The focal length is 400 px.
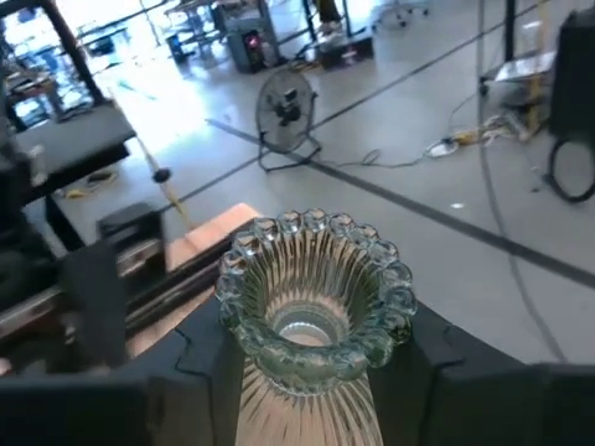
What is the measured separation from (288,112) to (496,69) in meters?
1.413

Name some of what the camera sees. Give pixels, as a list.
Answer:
- pale greenish ribbed glass holder [314,299]

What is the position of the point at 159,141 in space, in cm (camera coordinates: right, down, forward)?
(-137.6, -80.5, 387.5)

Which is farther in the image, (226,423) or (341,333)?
(341,333)

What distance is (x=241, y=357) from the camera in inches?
3.38

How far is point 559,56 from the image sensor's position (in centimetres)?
193.6

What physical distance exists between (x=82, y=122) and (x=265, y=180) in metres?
1.573

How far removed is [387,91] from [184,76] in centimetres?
330.5

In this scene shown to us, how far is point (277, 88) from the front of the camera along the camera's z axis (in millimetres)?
2632

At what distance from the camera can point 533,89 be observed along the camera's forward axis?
7.908 ft

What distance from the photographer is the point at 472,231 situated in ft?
6.015

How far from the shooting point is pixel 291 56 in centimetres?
470.9

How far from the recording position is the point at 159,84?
17.728 feet

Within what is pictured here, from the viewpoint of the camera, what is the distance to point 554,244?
1656 millimetres

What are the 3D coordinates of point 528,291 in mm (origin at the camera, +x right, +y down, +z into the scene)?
(825, 248, 1513)

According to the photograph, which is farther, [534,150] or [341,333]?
[534,150]

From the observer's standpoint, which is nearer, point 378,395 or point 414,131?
point 378,395

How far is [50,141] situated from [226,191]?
1.640 m
